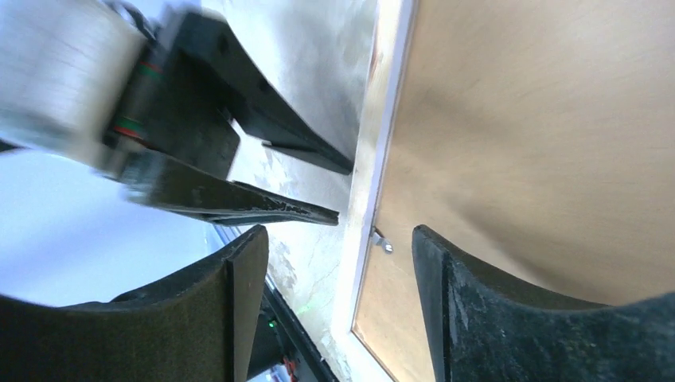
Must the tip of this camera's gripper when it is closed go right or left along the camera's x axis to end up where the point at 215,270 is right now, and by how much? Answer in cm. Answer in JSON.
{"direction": "left", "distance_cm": 3.3}

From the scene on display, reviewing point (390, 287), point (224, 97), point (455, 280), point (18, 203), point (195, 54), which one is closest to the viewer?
point (455, 280)

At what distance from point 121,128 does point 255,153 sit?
0.23m

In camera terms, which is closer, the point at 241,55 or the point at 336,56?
the point at 241,55

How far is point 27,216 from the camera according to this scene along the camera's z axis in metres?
0.45

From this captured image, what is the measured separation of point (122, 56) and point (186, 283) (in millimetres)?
101

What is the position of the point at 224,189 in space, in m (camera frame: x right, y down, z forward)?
(-0.059, -0.004, 0.170)

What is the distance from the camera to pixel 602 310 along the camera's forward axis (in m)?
0.04

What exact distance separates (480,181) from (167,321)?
0.13 metres

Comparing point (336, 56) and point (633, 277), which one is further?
point (336, 56)

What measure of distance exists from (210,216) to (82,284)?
511 millimetres

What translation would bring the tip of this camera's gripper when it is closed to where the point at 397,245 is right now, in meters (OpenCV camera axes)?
(0.033, 0.013, 0.052)

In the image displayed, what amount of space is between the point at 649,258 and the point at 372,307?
0.538ft

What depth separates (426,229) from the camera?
13.6 centimetres

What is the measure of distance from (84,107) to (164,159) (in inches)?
1.22

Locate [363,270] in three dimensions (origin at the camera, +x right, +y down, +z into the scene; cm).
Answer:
(1.3, 5.1, 23.7)

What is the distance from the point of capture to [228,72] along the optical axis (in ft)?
0.52

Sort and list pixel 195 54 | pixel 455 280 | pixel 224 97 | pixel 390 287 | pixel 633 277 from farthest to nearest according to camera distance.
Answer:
pixel 390 287 → pixel 224 97 → pixel 195 54 → pixel 633 277 → pixel 455 280

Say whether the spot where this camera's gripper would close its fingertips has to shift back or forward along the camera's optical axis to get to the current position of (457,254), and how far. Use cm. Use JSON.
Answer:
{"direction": "back", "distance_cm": 4.3}

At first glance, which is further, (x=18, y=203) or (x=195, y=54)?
(x=18, y=203)

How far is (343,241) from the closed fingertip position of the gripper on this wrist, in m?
0.12

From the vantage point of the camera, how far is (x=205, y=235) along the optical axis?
0.63m

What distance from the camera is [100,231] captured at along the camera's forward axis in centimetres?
52.2

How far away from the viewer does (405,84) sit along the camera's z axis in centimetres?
16.8

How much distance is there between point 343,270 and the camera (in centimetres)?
26.1

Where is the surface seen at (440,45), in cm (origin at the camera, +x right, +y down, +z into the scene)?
(4.1, -6.5, 14.7)

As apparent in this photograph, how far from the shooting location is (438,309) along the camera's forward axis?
10.9 cm
